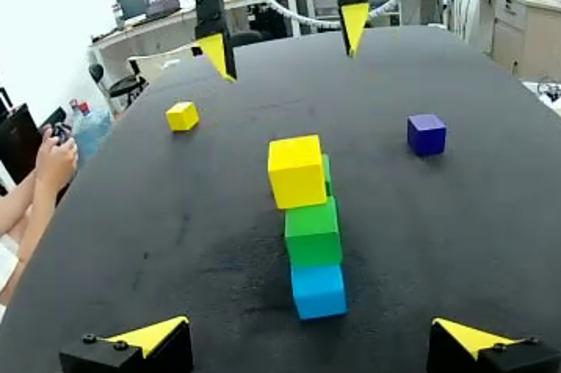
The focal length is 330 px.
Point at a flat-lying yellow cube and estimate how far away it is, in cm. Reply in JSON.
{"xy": [184, 116], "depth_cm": 41.5}
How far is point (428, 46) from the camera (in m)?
0.574
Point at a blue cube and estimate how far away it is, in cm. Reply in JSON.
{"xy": [427, 132], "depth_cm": 29.7}
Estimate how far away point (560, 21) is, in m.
1.296
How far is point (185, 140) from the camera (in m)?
0.408
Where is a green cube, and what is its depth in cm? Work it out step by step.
Position in the image: (312, 235)
Edge pixels: (309, 207), (316, 266)
Apparent size = sqrt((316 - 309)**2 + (266 - 207)**2) = 59 px
Actual size ~ 3.6 cm
Depth = focal length * actual size / apparent size = 330 * 3.6 / 59 = 20.1 cm
